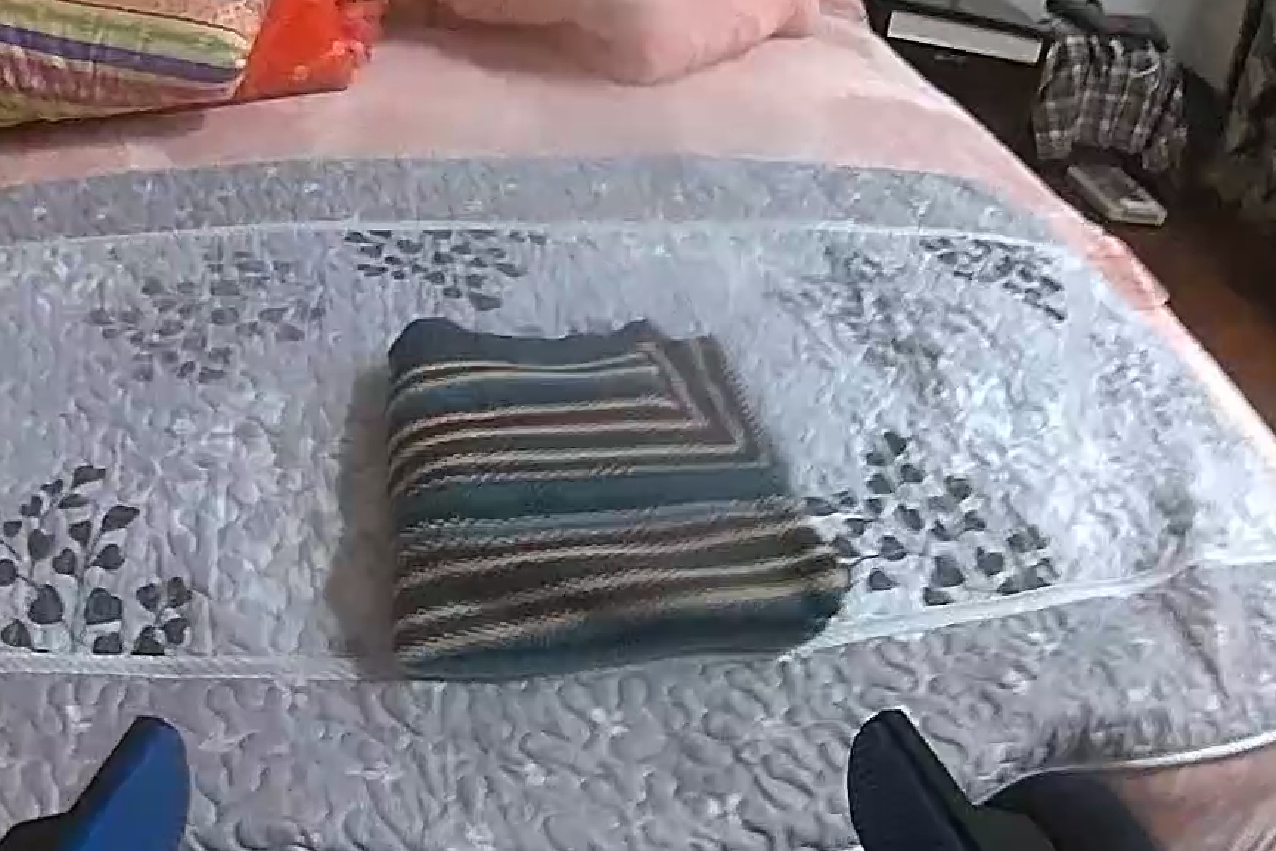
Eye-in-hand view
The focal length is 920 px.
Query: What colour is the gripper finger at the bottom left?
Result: Blue and black
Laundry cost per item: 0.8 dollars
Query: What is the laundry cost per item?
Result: The laundry cost per item is 0.8 dollars.
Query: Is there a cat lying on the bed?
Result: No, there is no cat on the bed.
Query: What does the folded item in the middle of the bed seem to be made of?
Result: It seems to be made of knitted fabric.
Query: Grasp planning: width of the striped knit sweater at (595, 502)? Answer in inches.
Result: Roughly 13.7 inches.
